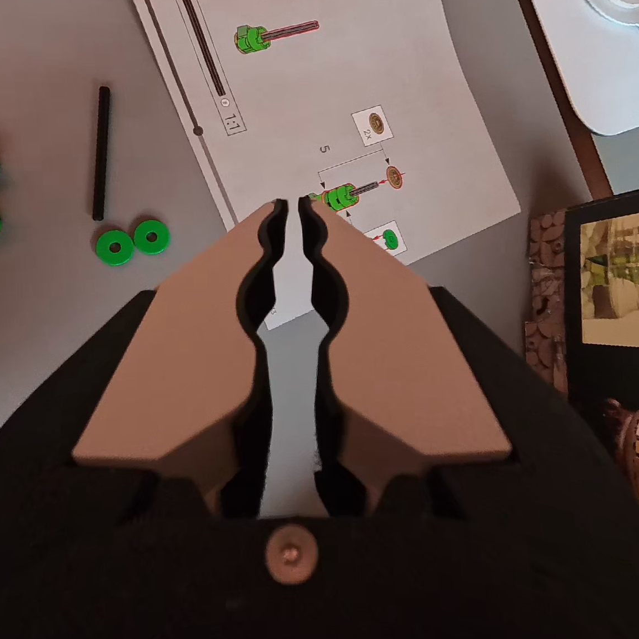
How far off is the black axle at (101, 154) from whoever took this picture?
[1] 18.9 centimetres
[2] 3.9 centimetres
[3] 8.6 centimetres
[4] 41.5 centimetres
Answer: [1] 18.9 centimetres
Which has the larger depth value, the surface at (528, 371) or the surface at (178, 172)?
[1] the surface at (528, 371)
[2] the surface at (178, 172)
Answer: [2] the surface at (178, 172)
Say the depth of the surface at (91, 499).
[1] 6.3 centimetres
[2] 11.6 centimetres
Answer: [1] 6.3 centimetres
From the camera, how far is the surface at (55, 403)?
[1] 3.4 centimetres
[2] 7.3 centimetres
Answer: [2] 7.3 centimetres
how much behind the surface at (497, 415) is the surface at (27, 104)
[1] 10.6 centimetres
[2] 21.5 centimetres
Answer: [1] 10.6 centimetres
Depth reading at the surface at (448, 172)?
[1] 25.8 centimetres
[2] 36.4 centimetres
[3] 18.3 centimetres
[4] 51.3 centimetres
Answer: [1] 25.8 centimetres
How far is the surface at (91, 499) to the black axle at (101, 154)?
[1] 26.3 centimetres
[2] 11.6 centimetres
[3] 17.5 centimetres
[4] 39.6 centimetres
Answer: [3] 17.5 centimetres
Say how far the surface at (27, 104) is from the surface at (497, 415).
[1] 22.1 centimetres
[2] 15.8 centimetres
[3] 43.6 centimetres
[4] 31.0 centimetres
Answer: [1] 22.1 centimetres
